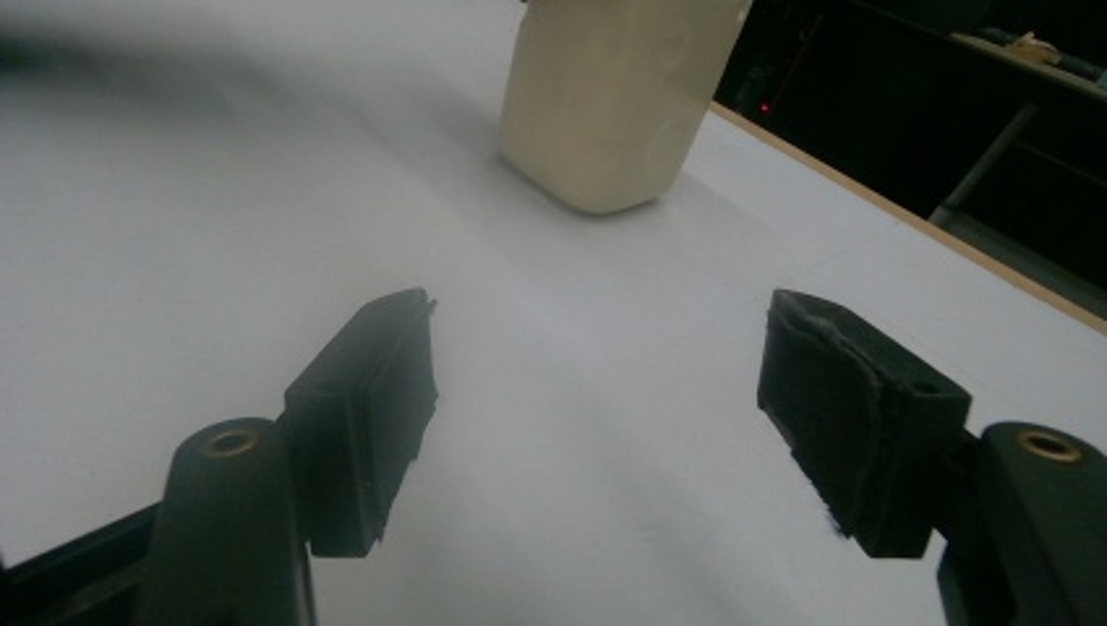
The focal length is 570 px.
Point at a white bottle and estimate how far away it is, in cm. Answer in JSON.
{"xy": [620, 58], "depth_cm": 22.8}
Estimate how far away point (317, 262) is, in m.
0.205
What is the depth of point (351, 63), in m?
0.353
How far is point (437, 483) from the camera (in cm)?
15.0
